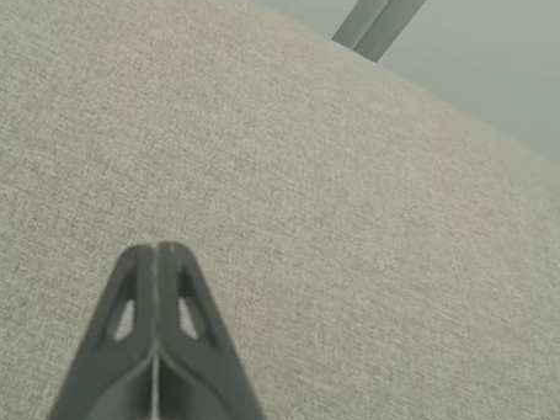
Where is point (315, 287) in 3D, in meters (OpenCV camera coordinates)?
(0.013, 0.029, 0.234)

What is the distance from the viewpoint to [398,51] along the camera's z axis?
810 mm

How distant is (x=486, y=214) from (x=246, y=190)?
0.502 ft

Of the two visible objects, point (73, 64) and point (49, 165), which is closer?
point (49, 165)

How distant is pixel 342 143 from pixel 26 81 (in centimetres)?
16.3

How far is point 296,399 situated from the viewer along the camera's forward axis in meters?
0.20

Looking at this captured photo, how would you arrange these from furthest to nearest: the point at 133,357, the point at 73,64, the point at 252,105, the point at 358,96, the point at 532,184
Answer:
the point at 532,184
the point at 358,96
the point at 252,105
the point at 73,64
the point at 133,357

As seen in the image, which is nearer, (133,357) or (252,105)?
(133,357)

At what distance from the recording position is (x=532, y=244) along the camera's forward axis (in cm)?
34.9

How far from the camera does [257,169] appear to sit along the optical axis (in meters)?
0.27

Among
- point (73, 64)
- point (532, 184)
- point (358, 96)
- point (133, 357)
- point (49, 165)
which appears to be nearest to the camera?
point (133, 357)

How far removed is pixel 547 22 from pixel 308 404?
2.352 feet

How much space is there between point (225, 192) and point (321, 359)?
0.246ft

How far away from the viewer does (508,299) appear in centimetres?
29.6

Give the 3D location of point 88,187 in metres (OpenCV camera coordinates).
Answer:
(-0.067, -0.008, 0.205)

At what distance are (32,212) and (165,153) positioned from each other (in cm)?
6.9

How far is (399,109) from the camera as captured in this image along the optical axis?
0.40m

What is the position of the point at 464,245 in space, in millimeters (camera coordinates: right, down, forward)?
(85, 17, 310)

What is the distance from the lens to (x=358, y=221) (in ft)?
0.91

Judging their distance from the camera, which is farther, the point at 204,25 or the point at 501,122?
the point at 501,122

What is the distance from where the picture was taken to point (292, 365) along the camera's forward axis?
8.01 inches

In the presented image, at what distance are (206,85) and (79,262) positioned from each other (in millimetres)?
136

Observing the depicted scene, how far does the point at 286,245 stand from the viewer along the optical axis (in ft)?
0.79
